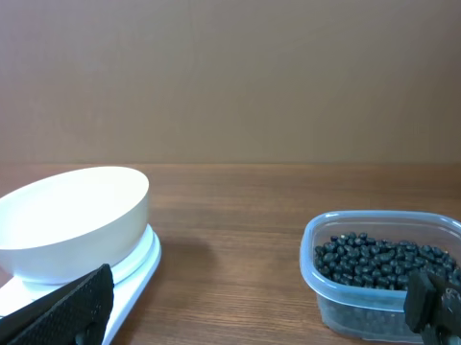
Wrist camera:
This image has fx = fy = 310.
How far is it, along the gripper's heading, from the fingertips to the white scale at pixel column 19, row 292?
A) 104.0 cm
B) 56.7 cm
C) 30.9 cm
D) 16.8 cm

D

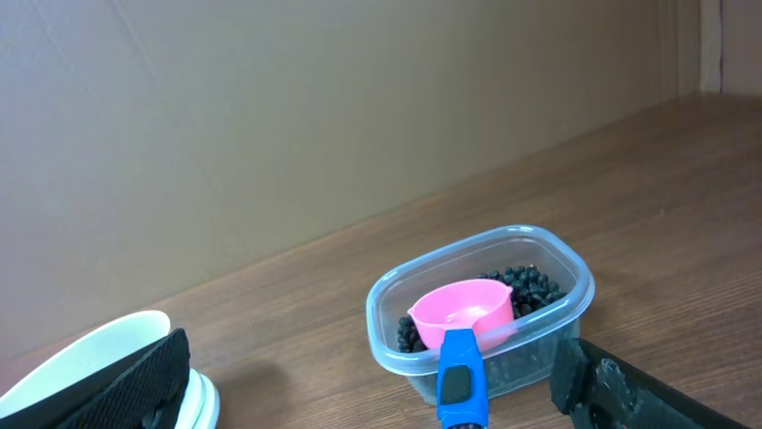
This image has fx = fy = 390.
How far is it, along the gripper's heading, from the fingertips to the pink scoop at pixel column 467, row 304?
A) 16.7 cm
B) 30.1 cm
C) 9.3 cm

A

